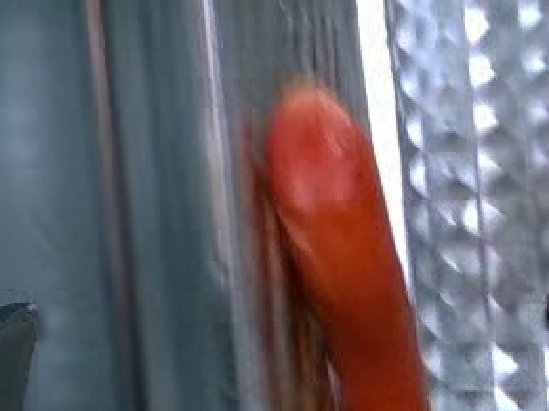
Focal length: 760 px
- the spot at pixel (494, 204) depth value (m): 0.287
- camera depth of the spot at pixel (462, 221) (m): 0.288
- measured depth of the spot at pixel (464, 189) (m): 0.289
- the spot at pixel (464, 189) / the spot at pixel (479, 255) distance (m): 0.026
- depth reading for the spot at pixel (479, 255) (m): 0.286
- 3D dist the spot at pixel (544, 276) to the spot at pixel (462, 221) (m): 0.035
